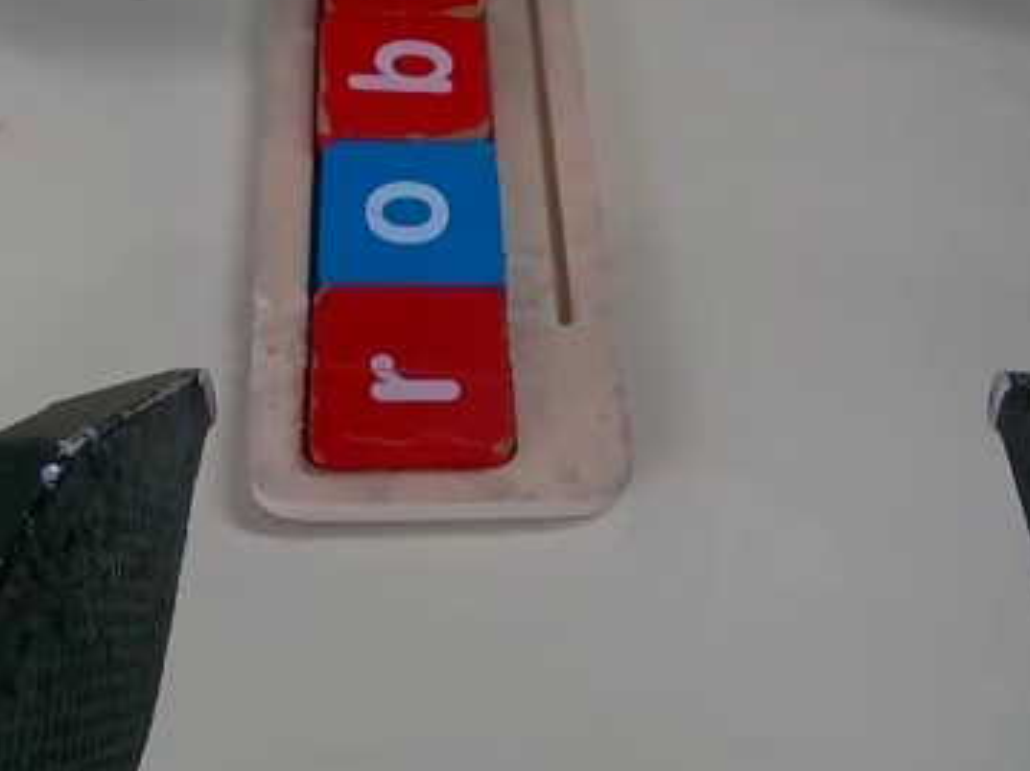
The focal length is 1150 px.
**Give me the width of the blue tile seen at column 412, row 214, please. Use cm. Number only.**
3.0

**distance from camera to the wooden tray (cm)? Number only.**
17.8

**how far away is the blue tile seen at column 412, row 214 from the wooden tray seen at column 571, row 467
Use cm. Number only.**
5.0

